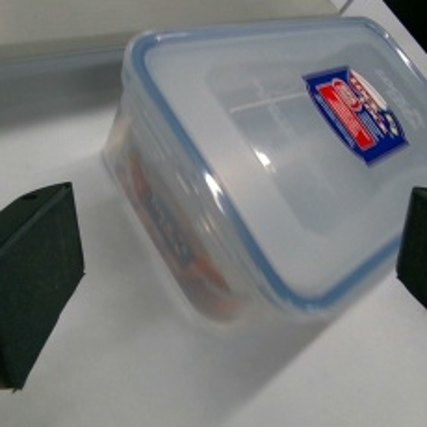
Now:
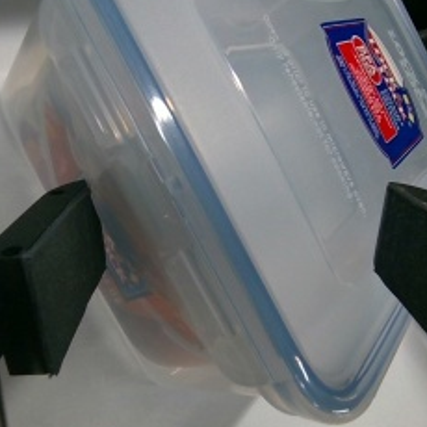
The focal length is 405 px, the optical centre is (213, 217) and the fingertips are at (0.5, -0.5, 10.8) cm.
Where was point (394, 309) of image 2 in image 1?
[373, 255]
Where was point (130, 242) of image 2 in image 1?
[179, 225]
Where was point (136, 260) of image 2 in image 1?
[184, 237]
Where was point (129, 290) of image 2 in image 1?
[183, 259]
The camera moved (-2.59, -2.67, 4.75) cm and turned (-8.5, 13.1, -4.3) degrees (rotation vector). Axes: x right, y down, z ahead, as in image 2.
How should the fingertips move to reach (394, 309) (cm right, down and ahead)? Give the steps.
Same point in image 1: (373, 255)
Lens distortion: small
With the camera's turn undone = (373, 255) rotated by (8.5, -13.1, 4.3) degrees = (272, 202)
Shift in x = 272 - 394 = -122 px
Pixels from centre = 272 - 213 = 59 px
Depth = (focal length · move right - pixels from centre · move ahead) / shift = (405 · (-2.59) - 59 · 4.75) / (-122) = (-1048.95 - 280.25) / (-122) = -1329.2 / (-122) = 10.9 cm
Right of the camera = (x - centre x) · depth / focal length = (394 - 213) · 10.9 / 405 = 4.9 cm
Down from the camera = (y - centre y) · depth / focal length = (309 - 217) · 10.9 / 405 = 2.5 cm
From the fingertips = (right, down, depth) - fingertips = (4.9, 2.5, 10.9) - (0.5, -0.5, 10.8) = (4.4, 3.0, 0.1) cm
Between the fingers? no
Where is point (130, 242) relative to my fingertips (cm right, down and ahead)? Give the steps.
Same point in image 1: (179, 225)
Lens distortion: small
With the camera's turn undone = (179, 225) rotated by (8.5, -13.1, 4.3) degrees = (83, 157)
Shift in y = 157 - 242 = -85 px
Pixels from centre = 157 - 217 = -60 px
Depth = (focal length · move down - pixels from centre · move ahead) / shift = (405 · (-2.67) - (-60) · 4.75) / (-85) = (-1081.35 - (-285)) / (-85) = -796.35 / (-85) = 9.4 cm
Right of the camera = (x - centre x) · depth / focal length = (130 - 213) · 9.4 / 405 = -1.9 cm
Down from the camera = (y - centre y) · depth / focal length = (242 - 217) · 9.4 / 405 = 0.6 cm
From the fingertips = (right, down, depth) - fingertips = (-1.9, 0.6, 9.4) - (0.5, -0.5, 10.8) = (-2.4, 1.1, -1.4) cm
Between the fingers? maybe
